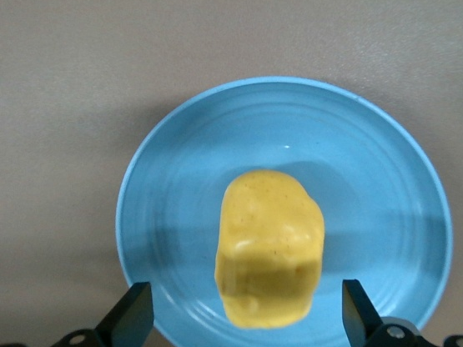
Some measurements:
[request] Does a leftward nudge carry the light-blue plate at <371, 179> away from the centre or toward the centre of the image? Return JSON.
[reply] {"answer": "toward the centre"}
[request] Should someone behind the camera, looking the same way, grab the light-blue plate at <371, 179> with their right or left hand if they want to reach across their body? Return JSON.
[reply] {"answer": "left"}
